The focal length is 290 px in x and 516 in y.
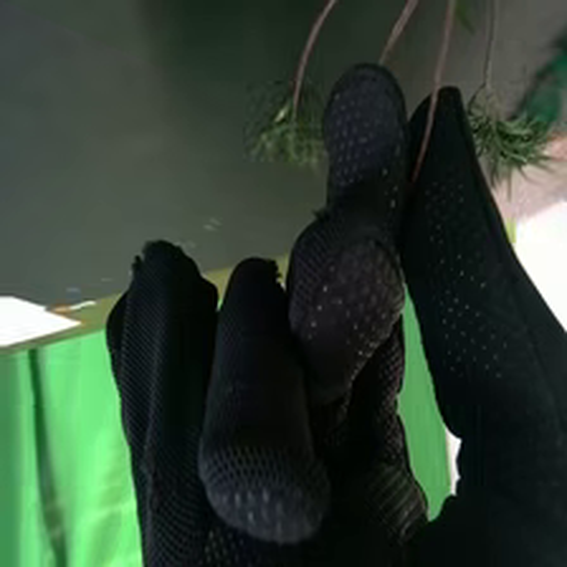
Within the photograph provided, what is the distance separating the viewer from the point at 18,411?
41.84 inches

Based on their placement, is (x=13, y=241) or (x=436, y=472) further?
(x=436, y=472)

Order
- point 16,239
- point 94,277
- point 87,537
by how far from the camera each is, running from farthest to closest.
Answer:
point 87,537, point 94,277, point 16,239

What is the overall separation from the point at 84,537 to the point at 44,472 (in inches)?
8.18

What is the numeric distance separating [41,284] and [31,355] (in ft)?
3.952

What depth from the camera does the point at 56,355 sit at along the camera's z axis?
110.6 cm

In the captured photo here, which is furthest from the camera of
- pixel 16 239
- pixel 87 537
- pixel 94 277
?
pixel 87 537

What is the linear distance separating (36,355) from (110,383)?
284 mm

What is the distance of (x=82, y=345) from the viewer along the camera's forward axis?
44.08 inches

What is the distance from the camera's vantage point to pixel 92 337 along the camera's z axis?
112.7cm

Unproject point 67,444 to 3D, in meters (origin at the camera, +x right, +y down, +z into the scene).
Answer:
(-0.837, 0.349, 1.081)

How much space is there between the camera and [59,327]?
0.307m

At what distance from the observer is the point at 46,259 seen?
17.8cm

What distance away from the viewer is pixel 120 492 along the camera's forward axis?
108.5cm

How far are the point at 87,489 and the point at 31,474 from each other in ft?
0.649

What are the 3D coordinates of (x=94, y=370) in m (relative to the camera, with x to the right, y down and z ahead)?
(-0.753, 0.198, 1.117)

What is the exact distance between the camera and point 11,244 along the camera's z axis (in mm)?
155

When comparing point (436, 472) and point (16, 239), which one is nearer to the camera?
point (16, 239)

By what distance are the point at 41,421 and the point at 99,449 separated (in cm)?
22.5

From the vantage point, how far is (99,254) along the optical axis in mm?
197

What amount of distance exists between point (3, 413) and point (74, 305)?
118.8 cm

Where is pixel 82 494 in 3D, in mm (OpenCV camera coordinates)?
(-768, 452, 1066)
